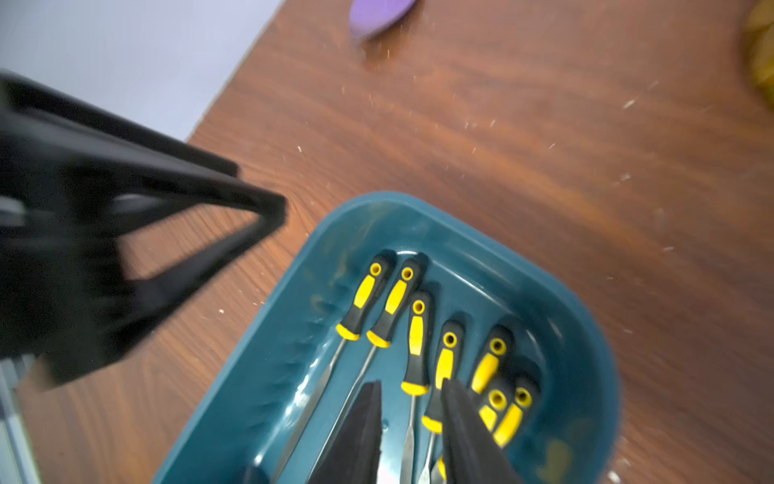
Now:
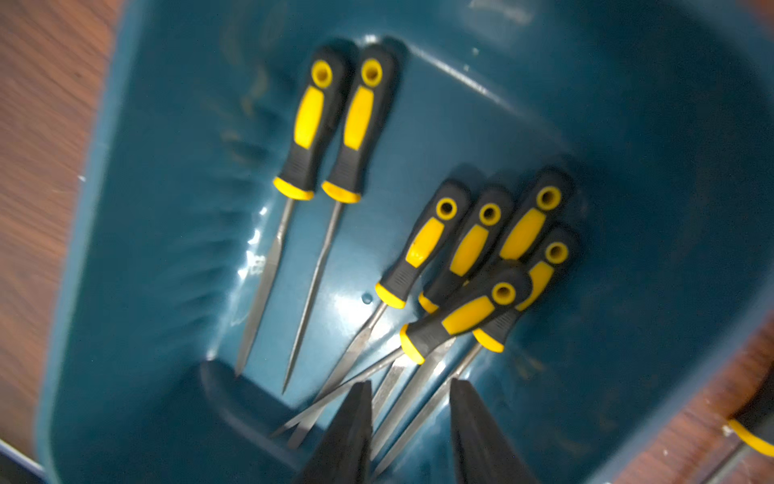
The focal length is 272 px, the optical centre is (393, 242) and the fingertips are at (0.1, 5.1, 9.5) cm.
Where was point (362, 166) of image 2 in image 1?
[393, 324]
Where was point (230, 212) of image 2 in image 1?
[304, 344]
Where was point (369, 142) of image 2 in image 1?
[400, 310]
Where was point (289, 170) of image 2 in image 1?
[347, 320]
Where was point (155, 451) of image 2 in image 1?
out of view
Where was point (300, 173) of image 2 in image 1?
[354, 322]
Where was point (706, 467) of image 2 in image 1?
out of view
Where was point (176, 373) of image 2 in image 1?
[227, 470]
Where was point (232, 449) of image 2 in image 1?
out of view
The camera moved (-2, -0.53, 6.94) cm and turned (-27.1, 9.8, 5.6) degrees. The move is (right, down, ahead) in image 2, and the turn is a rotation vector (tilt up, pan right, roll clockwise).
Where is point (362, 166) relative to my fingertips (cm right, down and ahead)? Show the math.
In image 1: (393, 324)
Lens distortion: small, but non-square pixels can throw off triangulation
Depth by eye: about 12.7 cm
Right of the camera: about -1.5 cm
Down from the camera: about -3.3 cm
From the fingertips = (right, down, depth) - fingertips = (-1.5, -3.3, 12.7) - (0.1, 5.1, 9.5) = (-1.6, -8.4, 3.2) cm
Would closing now pinch that exact spot? no
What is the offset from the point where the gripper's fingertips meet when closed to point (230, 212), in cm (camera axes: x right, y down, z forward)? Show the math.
In image 1: (304, 344)
Lens distortion: small, but non-square pixels can throw off triangulation
Depth by eye: about 13.2 cm
Right of the camera = (x - centre x) * depth / focal length = (230 - 393) * 13.2 / 272 = -7.9 cm
Down from the camera = (y - centre y) * depth / focal length = (212 - 242) * 13.2 / 272 = -1.5 cm
From the fingertips = (right, down, depth) - fingertips = (-7.9, -1.5, 13.2) - (0.1, 5.1, 9.5) = (-8.0, -6.6, 3.7) cm
Would closing now pinch that exact spot? no
